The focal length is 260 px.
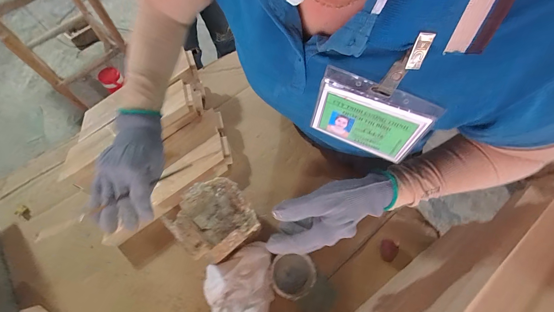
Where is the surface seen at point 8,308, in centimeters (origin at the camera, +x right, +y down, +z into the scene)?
(-48.9, 27.8, 46.8)

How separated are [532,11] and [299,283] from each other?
1.654ft

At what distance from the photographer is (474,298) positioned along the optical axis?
0.927 ft

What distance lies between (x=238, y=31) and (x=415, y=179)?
266 mm

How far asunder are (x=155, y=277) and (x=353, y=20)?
0.559 m

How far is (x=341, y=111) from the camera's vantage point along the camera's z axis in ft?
0.810

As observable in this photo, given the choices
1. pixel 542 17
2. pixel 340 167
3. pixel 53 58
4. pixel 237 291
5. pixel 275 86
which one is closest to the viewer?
pixel 542 17

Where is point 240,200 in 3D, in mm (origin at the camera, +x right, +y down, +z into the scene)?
(-62, 75, 436)

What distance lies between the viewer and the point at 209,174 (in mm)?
565

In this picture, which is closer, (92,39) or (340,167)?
(340,167)

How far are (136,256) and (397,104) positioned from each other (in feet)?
1.808

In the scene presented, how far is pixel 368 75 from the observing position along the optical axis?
0.708ft

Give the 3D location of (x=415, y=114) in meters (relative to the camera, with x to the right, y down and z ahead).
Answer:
(0.116, -0.034, 0.214)

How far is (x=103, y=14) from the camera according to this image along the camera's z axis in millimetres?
1310

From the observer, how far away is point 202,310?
1.601 ft

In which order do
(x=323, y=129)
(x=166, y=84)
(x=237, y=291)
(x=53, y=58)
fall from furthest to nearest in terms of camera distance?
(x=53, y=58), (x=237, y=291), (x=166, y=84), (x=323, y=129)

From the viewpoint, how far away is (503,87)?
0.171 m

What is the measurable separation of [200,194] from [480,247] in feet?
1.402

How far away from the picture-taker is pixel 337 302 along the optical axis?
19.57 inches

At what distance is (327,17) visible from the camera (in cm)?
23.1

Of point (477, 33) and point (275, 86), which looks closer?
point (477, 33)

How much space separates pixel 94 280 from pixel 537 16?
70.0cm

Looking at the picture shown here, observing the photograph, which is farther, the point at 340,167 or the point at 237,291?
the point at 340,167
